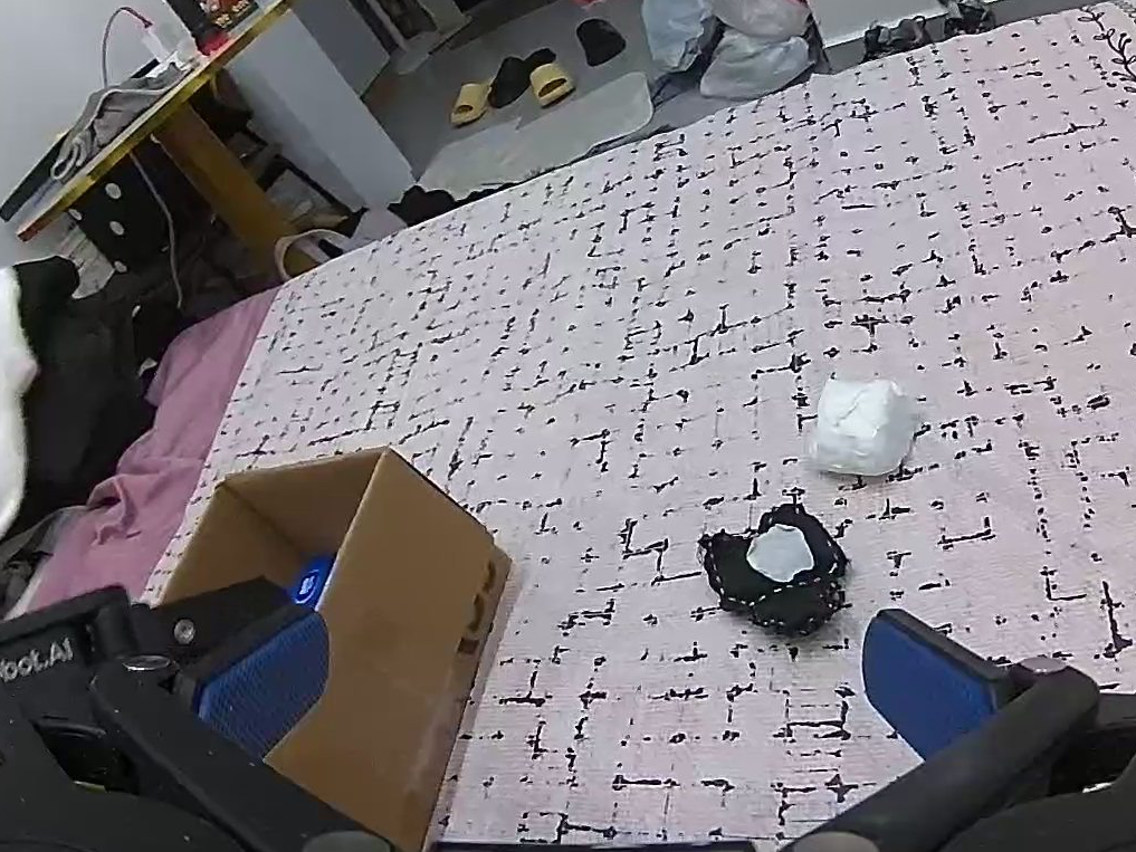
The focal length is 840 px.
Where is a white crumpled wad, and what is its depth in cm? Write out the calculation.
Position in the image: (861, 424)
Opposite edges: (855, 479), (872, 380)
Apparent size = sqrt((872 - 855)**2 + (479 - 380)**2) = 100 px
Physical size ~ 4.4 cm
Depth = focal length * physical size / apparent size = 840 * 4.4 / 100 = 37.0 cm
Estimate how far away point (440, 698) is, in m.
0.35
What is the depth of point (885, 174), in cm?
48.7
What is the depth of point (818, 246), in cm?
47.5
